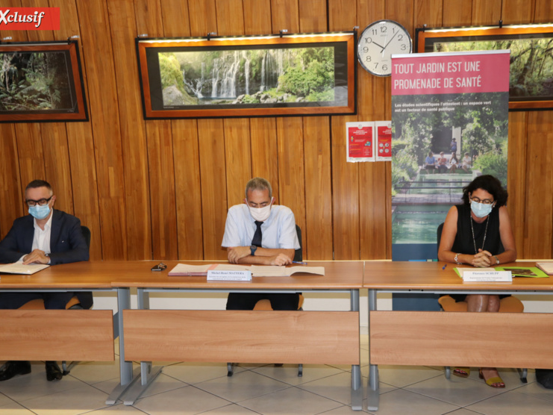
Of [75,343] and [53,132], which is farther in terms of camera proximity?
[53,132]

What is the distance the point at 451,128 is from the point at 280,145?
1403 millimetres

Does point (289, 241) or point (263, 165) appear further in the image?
point (263, 165)

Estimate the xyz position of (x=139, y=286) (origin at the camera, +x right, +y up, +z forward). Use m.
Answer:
(-0.81, -0.47, 3.18)

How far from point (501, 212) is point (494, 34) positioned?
1.53 m

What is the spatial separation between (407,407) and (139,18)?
3643 mm

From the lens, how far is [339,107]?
174 inches

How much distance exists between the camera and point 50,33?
4595 mm

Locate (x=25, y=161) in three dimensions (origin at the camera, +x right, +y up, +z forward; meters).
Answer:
(-2.26, 0.41, 4.81)

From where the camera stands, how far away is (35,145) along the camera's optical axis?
4.79m

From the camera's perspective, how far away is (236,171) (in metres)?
4.66

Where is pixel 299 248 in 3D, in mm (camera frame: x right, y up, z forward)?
(165, -289, 3808)

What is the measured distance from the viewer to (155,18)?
14.8ft

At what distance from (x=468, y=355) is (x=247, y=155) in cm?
244

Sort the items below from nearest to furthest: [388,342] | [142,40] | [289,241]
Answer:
[388,342], [289,241], [142,40]

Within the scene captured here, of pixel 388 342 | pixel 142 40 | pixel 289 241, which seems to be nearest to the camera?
pixel 388 342

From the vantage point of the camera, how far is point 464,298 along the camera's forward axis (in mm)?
3562

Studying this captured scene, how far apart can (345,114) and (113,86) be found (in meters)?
2.03

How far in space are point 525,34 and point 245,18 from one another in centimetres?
223

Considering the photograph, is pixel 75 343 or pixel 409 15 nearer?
pixel 75 343

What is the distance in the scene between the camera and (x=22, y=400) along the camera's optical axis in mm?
3431

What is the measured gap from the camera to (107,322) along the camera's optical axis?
3.28m

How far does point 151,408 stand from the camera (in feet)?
10.8
